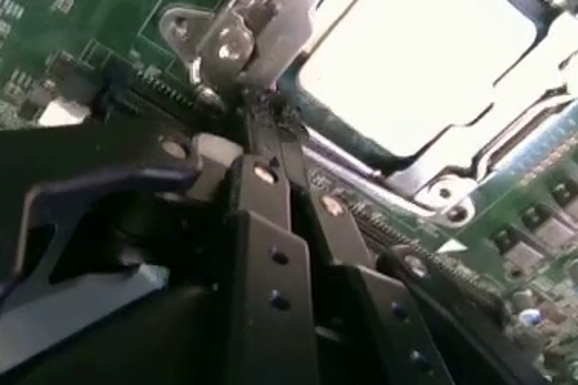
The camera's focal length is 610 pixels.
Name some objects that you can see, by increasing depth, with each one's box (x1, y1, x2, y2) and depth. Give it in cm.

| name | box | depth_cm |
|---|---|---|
| silver screw | [161, 138, 189, 160] | 11.2 |
| silver screw | [218, 26, 255, 61] | 14.1 |
| cylindrical capacitor | [509, 290, 543, 327] | 18.3 |

